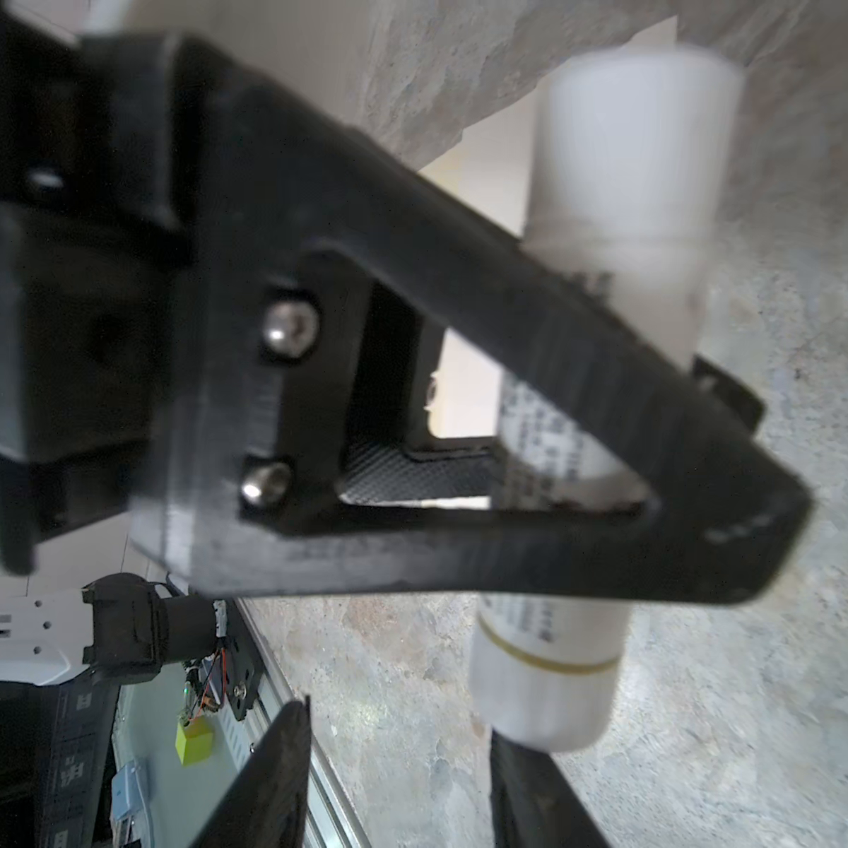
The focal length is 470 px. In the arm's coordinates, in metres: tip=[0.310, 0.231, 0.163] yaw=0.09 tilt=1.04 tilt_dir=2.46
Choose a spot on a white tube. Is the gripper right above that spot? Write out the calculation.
White tube: at (615, 220)
Spot straight below the gripper: (671, 637)
Error right in the image ≈ 0.057 m (measured parallel to the ground, though from here the point appears left of the landing spot)
Error up in the image ≈ 0.068 m
Image right, in the arm's axes = (cos(yaw), sin(yaw)) = (cos(0.09), sin(0.09)) = (0.996, 0.090)
Image up, in the arm's axes = (-sin(yaw), cos(yaw)) = (-0.090, 0.996)
Move = error right · image right + error up · image up = 0.057 · (0.996, 0.090) + 0.068 · (-0.090, 0.996) = (0.051, 0.073) m
Target = tip + move = (0.310, 0.231) + (0.051, 0.073) = (0.361, 0.304) m
Length of the move = √(0.051² + 0.073²) = 0.089 m
Lined up (within 0.02 m)? 0.089 ≥ 0.02, so no
